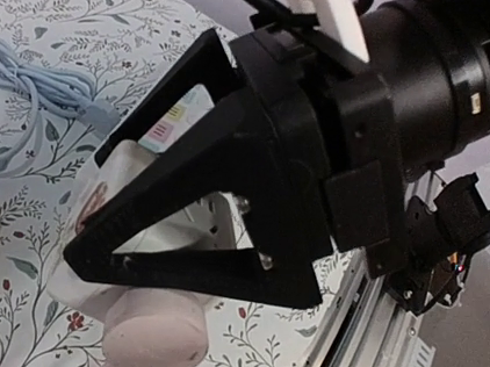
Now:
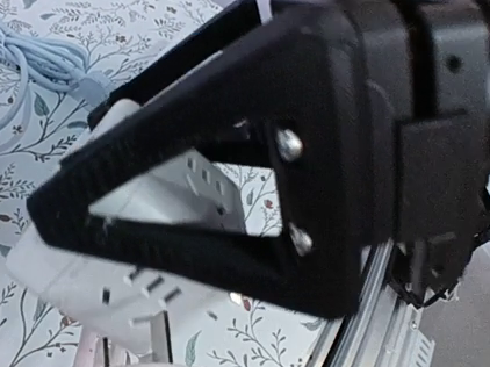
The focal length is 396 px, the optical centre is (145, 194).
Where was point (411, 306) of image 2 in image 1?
[410, 313]
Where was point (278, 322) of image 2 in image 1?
[272, 328]
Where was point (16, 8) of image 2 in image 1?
[28, 38]
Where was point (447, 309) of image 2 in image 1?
[450, 316]
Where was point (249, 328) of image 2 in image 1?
[243, 334]
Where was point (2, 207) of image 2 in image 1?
[17, 225]
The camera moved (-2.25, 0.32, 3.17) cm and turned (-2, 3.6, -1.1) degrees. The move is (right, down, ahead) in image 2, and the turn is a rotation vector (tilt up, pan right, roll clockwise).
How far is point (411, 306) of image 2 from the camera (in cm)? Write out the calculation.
Match in image 1: (410, 313)
Lens distortion: too large to triangulate
Estimated depth ≈ 39.4 cm
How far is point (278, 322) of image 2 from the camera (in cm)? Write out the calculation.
Match in image 1: (272, 328)
Lens distortion: too large to triangulate
Estimated depth ≈ 33.4 cm
